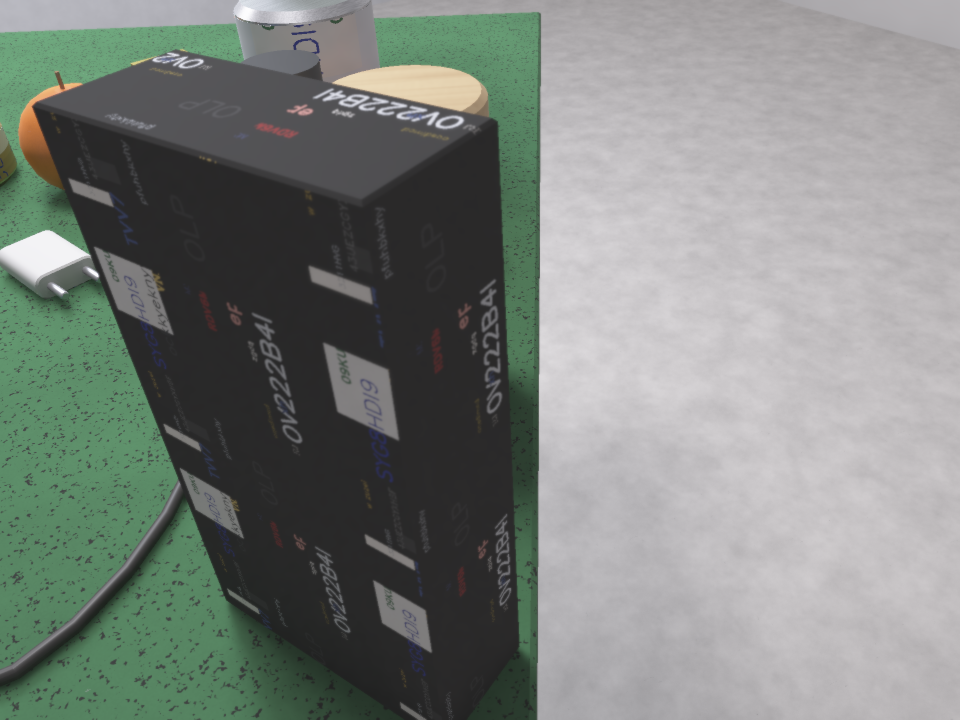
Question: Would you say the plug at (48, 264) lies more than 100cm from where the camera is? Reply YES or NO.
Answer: NO

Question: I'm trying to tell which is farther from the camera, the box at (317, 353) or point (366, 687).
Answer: Point (366, 687)

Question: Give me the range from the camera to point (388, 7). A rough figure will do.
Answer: 338cm

